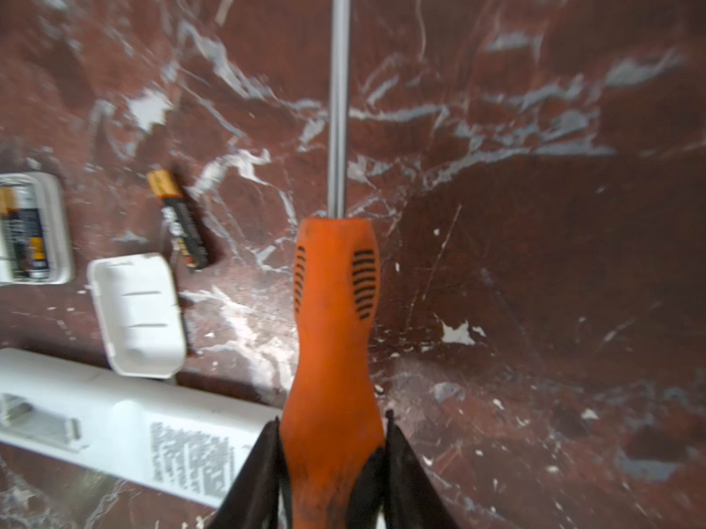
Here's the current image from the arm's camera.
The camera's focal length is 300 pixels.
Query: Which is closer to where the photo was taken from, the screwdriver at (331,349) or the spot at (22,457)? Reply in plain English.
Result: The closer one is the screwdriver at (331,349).
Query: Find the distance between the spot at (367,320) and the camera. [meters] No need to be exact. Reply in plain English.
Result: Roughly 0.07 meters from the viewpoint.
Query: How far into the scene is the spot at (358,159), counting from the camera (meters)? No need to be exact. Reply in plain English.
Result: I'd say 0.11 meters.
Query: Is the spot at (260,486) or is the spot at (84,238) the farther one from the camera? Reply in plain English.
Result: I think the spot at (84,238).
